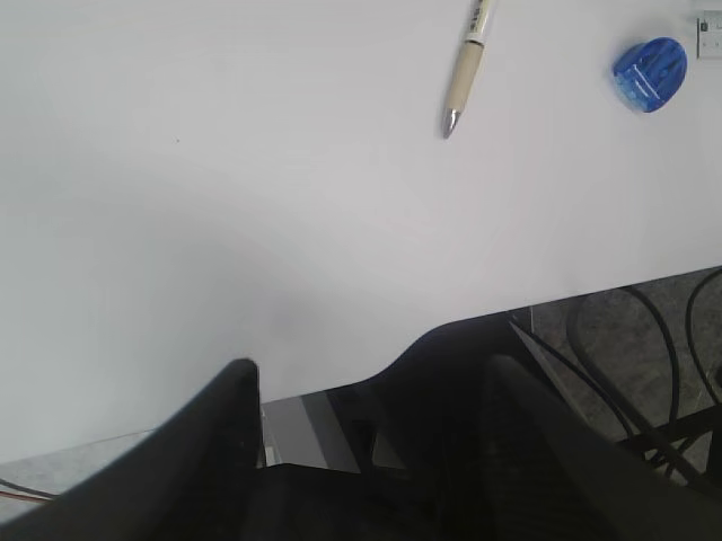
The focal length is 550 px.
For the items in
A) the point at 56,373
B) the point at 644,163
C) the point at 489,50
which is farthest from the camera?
the point at 644,163

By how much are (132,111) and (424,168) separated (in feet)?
0.528

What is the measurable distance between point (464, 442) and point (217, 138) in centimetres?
39.8

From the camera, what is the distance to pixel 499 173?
1.104ft

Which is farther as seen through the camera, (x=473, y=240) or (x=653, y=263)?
(x=653, y=263)

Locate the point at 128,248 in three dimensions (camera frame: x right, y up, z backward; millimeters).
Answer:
(-123, 2, -293)

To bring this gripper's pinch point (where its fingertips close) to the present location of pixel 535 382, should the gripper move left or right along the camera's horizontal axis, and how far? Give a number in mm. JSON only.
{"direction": "right", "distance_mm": 30}

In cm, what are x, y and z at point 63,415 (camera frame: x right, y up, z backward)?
(-15.7, -8.6, -29.6)

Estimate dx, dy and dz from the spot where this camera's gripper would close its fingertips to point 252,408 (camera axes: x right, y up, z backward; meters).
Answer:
(-0.024, 0.001, 0.010)

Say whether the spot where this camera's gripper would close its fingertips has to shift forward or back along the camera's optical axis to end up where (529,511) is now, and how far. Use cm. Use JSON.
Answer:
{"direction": "back", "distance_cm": 2.8}

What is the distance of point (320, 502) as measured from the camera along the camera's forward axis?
0.321m

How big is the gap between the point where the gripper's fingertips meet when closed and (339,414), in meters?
0.657

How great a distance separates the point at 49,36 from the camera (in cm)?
27.4

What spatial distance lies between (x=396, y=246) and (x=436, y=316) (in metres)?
0.051

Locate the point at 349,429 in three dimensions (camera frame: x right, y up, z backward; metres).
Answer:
(-0.016, -0.229, -0.715)

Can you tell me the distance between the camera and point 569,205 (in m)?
0.350

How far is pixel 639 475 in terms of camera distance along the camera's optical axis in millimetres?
76

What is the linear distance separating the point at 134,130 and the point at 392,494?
0.286 m

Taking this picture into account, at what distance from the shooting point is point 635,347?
1231mm

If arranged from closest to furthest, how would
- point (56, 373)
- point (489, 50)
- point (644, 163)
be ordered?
point (56, 373), point (489, 50), point (644, 163)

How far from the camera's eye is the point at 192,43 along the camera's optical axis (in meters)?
0.289

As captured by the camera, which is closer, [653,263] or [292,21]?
[292,21]

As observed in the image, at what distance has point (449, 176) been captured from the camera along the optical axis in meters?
0.330

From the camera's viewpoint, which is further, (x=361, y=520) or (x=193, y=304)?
(x=361, y=520)

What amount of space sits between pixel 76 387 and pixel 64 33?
0.180m

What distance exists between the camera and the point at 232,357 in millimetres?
313

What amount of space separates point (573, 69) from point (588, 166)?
60mm
